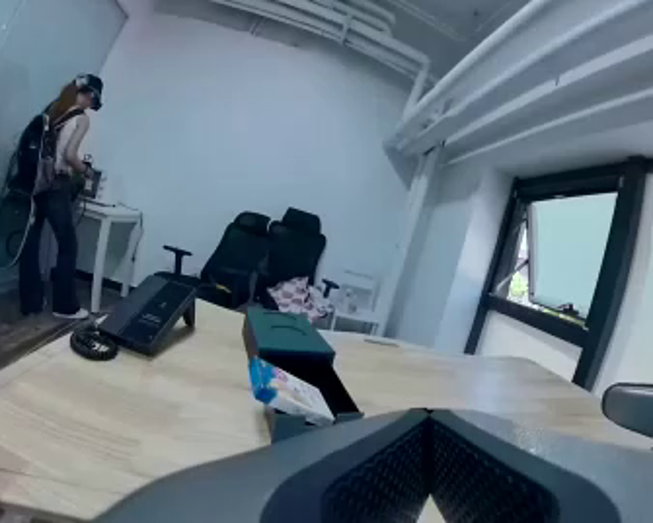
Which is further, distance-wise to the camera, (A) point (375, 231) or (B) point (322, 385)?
(A) point (375, 231)

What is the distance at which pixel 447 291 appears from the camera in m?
1.846

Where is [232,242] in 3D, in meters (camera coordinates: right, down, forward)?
(-0.761, -0.149, 2.504)

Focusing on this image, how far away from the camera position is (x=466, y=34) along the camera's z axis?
6.923 feet

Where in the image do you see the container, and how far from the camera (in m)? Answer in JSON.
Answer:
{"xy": [283, 340], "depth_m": 0.599}

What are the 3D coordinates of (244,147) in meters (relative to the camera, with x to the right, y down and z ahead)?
(-0.761, -1.000, 2.670)

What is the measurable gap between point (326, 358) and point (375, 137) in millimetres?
2614

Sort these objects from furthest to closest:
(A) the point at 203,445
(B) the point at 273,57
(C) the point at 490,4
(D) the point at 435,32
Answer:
1. (B) the point at 273,57
2. (D) the point at 435,32
3. (C) the point at 490,4
4. (A) the point at 203,445

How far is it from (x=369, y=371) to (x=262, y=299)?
5.864 feet

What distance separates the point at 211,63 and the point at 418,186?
2247 millimetres

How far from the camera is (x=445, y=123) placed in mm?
1818

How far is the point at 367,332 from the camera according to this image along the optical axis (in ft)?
9.491

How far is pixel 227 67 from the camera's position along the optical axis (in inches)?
102.00

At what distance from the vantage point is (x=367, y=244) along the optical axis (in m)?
2.834

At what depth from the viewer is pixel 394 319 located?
2.663m

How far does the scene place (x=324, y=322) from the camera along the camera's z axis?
2469mm

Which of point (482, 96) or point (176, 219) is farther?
point (176, 219)

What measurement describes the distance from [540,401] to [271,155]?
2701 mm
